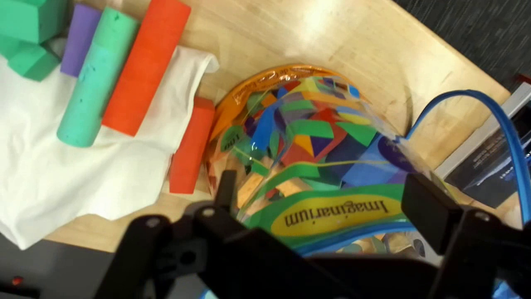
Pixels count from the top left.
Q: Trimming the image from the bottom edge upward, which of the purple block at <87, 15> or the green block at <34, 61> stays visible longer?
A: the purple block
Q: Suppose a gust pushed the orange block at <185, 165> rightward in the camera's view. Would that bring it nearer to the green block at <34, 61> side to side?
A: no
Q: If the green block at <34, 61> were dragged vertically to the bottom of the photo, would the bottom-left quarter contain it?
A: yes
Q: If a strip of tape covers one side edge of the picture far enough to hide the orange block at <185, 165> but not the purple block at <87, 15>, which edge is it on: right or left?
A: right
